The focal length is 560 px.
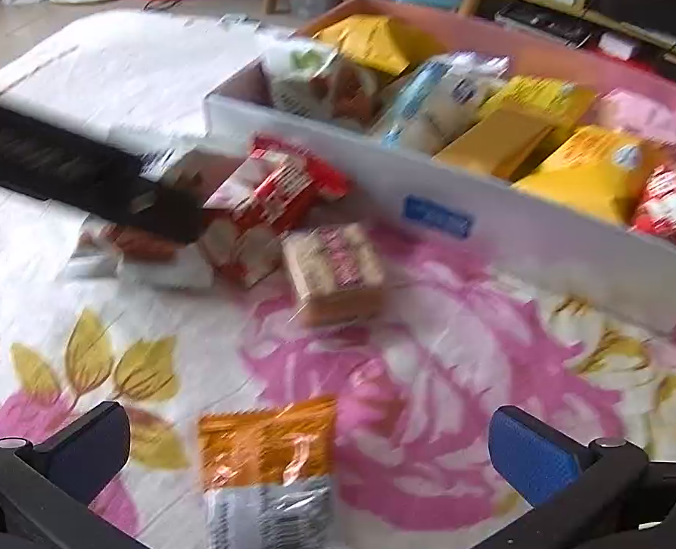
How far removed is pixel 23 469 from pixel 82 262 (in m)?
0.17

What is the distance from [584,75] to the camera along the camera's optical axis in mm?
342

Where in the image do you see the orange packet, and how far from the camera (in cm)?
[267, 479], 16.3 cm

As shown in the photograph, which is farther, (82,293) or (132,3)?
(132,3)

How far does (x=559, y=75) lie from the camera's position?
13.81 inches

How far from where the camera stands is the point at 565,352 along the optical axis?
21.6cm

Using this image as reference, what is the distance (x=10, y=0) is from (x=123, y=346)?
1.68 metres

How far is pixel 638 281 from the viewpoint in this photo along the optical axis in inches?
8.46

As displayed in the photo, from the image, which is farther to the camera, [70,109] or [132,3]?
[132,3]

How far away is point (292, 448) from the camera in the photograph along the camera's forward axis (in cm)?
17.0

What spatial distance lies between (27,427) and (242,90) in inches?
7.57

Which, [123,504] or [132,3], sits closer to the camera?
[123,504]

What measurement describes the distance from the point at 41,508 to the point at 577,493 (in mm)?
77

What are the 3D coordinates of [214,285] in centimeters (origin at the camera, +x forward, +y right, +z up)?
(23.4, -5.2, -0.5)

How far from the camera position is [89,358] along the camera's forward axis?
205 millimetres

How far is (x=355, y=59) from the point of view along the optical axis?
0.30 m

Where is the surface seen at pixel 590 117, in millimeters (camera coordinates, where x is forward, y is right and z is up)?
(306, 153, 94)

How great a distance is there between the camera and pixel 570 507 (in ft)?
0.23
